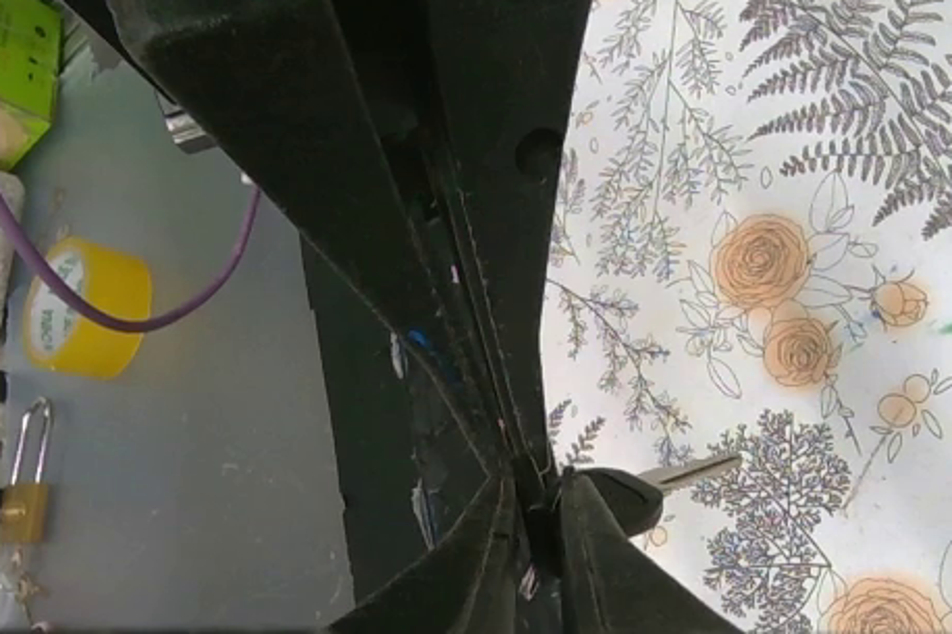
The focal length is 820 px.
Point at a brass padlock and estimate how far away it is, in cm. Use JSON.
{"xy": [21, 499], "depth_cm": 61.2}
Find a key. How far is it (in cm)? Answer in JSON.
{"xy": [632, 495], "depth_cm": 15.5}
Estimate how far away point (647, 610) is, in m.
0.085
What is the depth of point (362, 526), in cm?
41.9
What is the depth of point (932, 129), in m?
0.298
